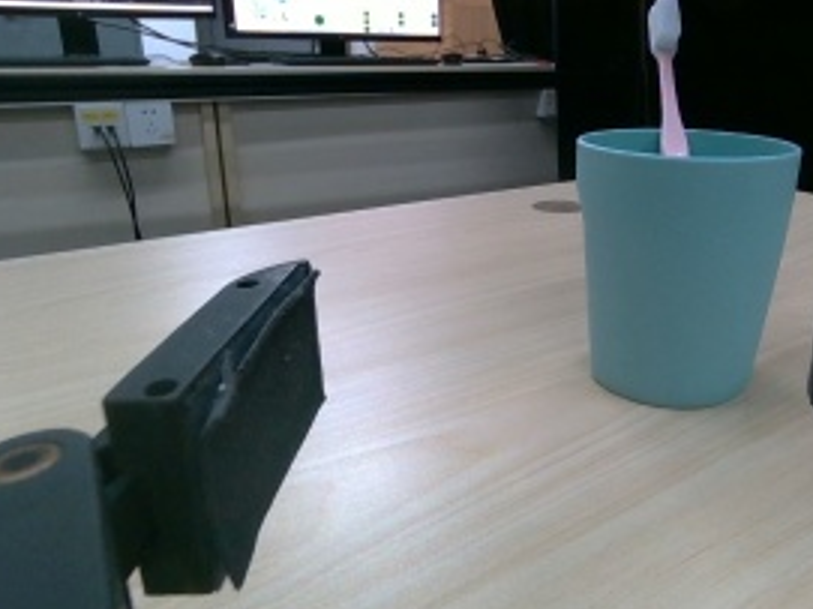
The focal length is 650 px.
| width of the cup in scene | 7.1 cm. |
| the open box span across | Not in view. |
